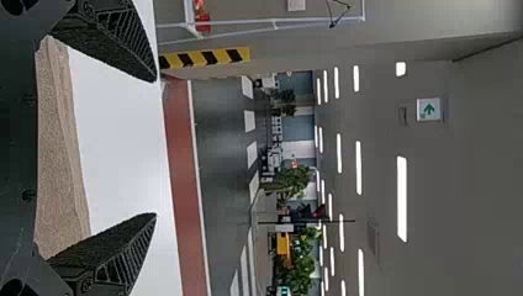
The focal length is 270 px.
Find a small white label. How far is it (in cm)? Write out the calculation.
Position in the image: (429, 105)
Opposite edges: (417, 109), (440, 109)
Size in the image = 440 - 417 = 23 px
Actual size ≈ 23.7 cm
Distance from the camera = focal length * actual size / size in the image = 270 * 23.7 / 23 = 278.2 cm
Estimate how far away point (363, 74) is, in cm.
573.1
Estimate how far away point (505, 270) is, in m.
2.120
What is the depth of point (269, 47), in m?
1.963
